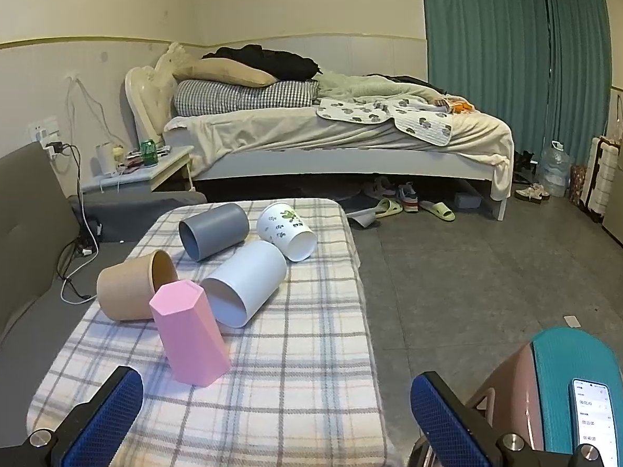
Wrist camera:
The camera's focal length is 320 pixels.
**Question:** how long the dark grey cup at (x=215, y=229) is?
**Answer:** It measures roughly 11.8cm.

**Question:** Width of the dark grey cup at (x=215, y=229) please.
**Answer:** 6.7cm or so.

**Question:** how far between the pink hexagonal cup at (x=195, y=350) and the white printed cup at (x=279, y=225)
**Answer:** Around 24.8cm.

